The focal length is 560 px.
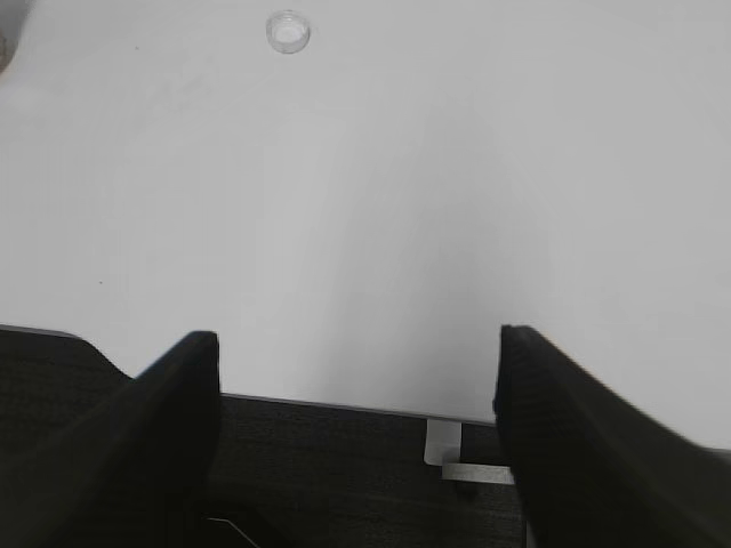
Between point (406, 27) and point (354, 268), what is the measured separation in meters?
0.192

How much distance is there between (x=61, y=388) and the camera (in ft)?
3.426

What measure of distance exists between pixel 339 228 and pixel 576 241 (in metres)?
0.149

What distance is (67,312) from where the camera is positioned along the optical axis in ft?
1.079

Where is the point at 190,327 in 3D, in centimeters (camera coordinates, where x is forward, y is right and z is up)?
(32.8, -10.4, -4.3)

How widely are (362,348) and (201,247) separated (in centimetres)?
11.8

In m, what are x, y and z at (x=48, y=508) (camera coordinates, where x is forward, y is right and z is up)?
(0.062, -0.035, -0.028)

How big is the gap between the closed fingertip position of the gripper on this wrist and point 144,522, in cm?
5.2

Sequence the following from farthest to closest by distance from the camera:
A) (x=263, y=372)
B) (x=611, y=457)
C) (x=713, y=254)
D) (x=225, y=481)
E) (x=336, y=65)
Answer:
1. (x=225, y=481)
2. (x=336, y=65)
3. (x=713, y=254)
4. (x=263, y=372)
5. (x=611, y=457)

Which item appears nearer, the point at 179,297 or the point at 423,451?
the point at 179,297

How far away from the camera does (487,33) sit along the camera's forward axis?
0.413 m

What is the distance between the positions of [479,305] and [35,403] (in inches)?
39.42

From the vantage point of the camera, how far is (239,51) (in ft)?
1.319

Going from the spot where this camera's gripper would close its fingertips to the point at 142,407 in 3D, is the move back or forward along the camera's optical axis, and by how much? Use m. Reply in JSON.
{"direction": "back", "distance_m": 0.035}

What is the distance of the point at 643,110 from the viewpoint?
392 mm

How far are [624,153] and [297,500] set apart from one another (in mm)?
820

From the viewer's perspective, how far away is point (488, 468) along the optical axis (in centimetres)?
91.6

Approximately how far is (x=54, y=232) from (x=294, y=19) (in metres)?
0.219

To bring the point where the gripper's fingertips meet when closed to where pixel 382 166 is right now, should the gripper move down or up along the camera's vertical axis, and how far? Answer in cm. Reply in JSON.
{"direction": "up", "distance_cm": 8.3}

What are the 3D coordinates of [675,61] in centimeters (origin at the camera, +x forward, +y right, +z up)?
(40.9, 22.2, 13.9)

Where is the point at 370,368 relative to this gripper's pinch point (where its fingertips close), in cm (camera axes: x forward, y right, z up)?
(20.1, 0.3, -4.1)

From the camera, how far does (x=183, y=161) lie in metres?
0.368

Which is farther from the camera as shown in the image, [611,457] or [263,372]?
[263,372]

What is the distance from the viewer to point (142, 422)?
0.271 feet

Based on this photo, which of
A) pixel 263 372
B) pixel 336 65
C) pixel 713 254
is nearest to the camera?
pixel 263 372

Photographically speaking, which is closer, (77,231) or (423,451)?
(77,231)

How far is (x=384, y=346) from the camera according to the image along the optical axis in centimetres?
32.7
